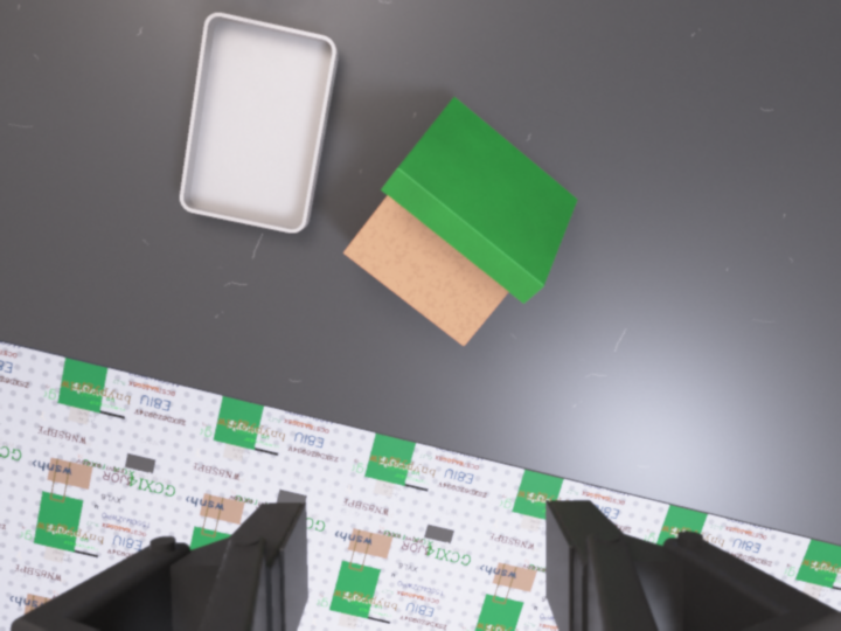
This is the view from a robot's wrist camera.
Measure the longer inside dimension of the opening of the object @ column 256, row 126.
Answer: 100 mm.
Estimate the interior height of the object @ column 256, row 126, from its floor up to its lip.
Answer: 13 mm.
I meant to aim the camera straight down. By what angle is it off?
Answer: 12°.
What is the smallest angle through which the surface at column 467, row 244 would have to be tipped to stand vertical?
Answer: 55°.
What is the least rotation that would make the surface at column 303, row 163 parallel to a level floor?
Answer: 0°.
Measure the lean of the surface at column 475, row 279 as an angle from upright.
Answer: 90°.
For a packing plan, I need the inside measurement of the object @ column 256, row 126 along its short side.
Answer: 65 mm.
